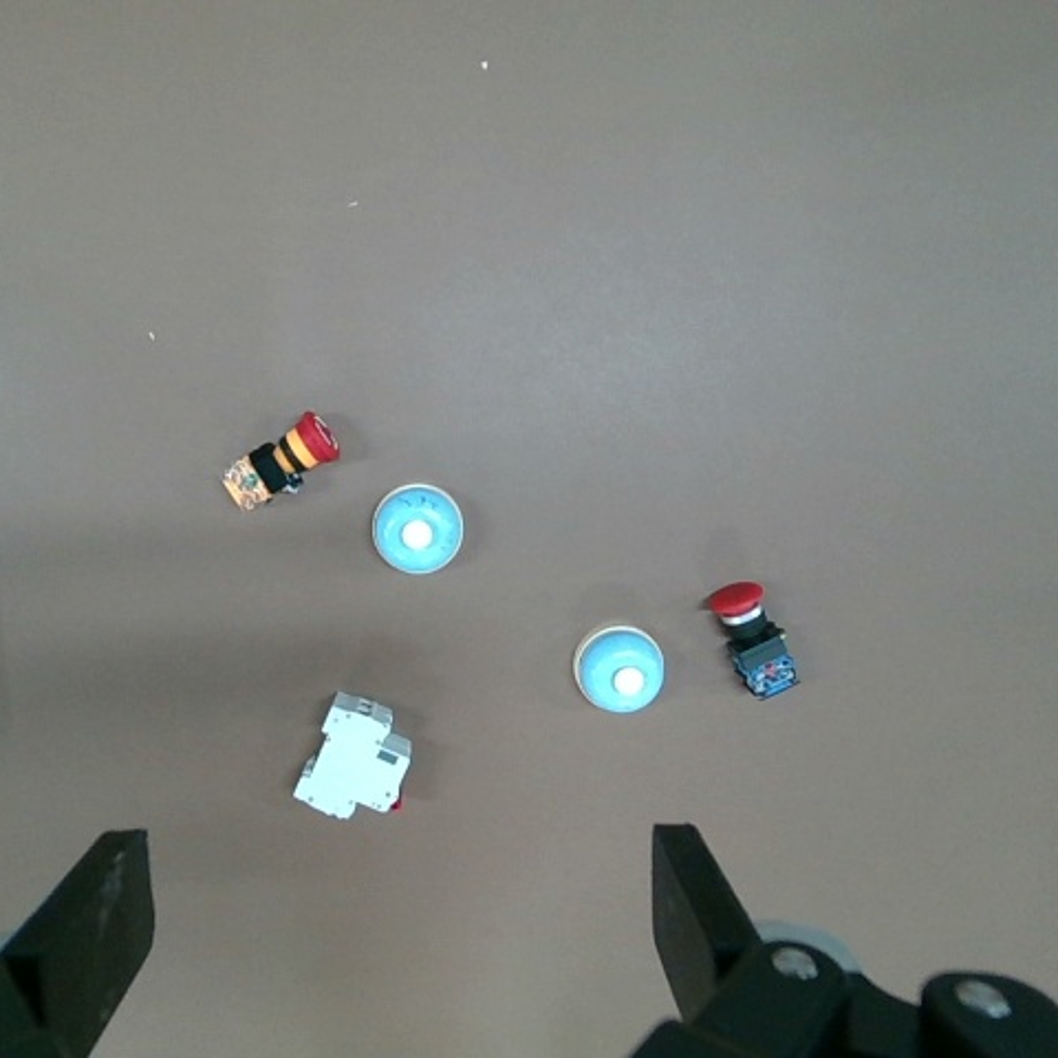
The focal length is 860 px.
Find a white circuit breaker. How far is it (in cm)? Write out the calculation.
Position in the image: (360, 761)
Edges: (337, 816), (384, 707)
Apparent size = sqrt((384 - 337)^2 + (816 - 707)^2) = 119 px
Physical size ≈ 8.3 cm
Distance from the camera = focal length * physical size / apparent size = 860 * 8.3 / 119 = 60.0 cm
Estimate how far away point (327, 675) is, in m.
0.62
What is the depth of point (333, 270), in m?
0.59
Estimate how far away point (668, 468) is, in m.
0.60
